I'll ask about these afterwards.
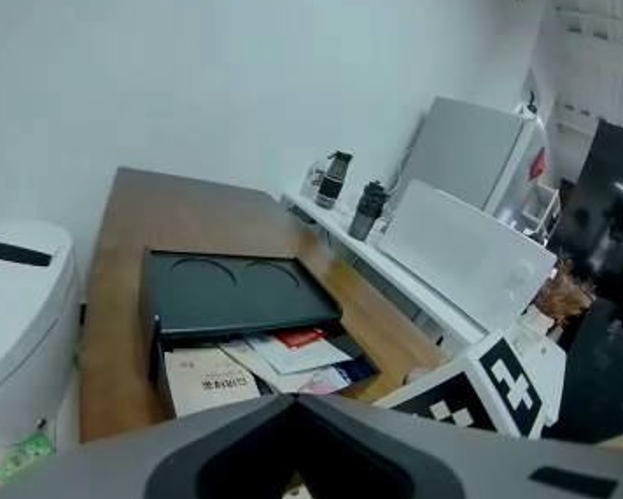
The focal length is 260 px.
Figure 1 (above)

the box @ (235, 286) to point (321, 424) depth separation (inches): 9.5
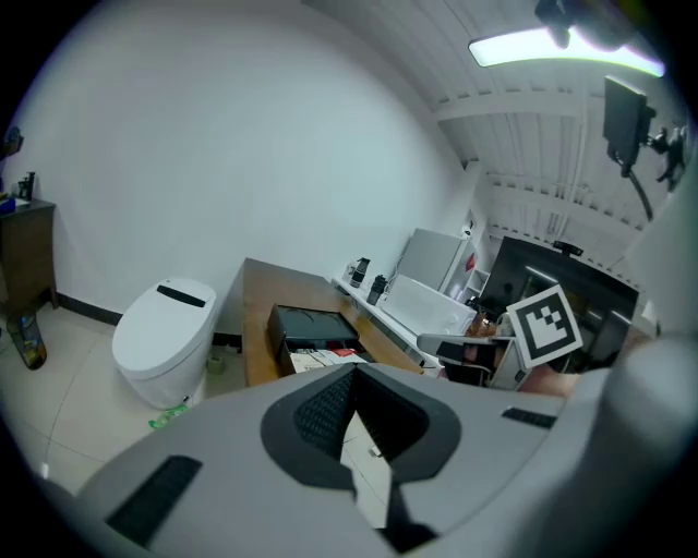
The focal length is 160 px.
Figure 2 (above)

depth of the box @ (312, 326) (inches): 17.6
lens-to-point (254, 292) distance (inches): 24.2
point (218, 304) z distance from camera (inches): 37.4
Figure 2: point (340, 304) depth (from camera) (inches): 35.9
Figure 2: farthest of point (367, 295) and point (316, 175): point (367, 295)
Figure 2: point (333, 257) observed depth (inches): 51.1
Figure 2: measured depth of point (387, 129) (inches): 41.8
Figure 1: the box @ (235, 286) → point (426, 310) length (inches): 19.9
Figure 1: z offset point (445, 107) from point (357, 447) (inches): 43.9
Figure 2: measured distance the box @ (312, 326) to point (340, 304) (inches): 18.4
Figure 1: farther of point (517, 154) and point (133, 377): point (517, 154)
